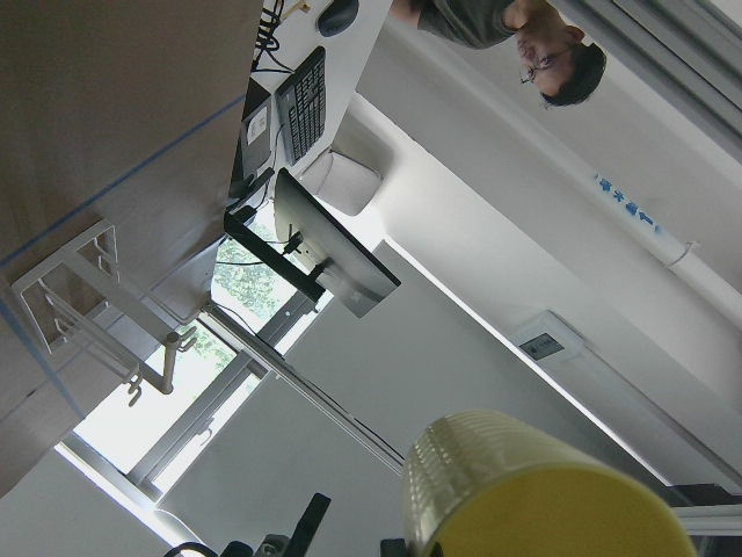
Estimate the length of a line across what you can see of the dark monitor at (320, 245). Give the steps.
Physical size ≈ 31.3 cm
Edge pixels: (273, 199), (378, 301)
Apparent size = sqrt((378 - 273)^2 + (301 - 199)^2) = 146 px
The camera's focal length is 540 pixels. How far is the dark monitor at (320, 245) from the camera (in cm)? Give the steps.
Depth = focal length * physical size / apparent size = 540 * 31.3 / 146 = 115.8 cm
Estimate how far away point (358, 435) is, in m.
1.384
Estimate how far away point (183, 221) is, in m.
0.886
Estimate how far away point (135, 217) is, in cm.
73.3
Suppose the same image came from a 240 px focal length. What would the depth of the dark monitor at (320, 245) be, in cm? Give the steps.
Depth = focal length * physical size / apparent size = 240 * 31.3 / 146 = 51.5 cm
